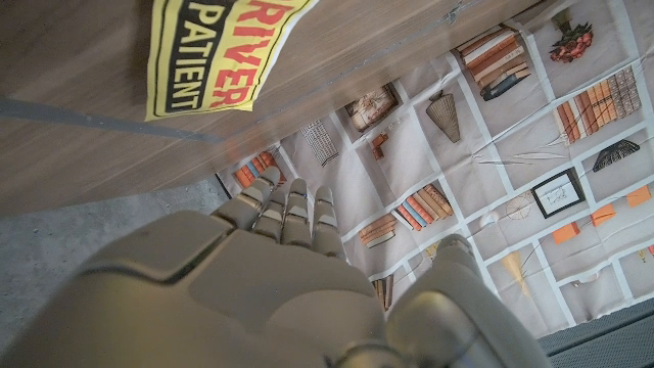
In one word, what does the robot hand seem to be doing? Reaching
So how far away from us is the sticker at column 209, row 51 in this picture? ~163 mm
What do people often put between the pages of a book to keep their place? A bookmark
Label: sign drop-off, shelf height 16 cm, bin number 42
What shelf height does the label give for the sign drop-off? 16 cm
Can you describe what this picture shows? A metallic robot hand reaches down near a wooden surface with a yellow sign on it, with a sheet printed with bookshelves behind.
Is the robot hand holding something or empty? It looks empty
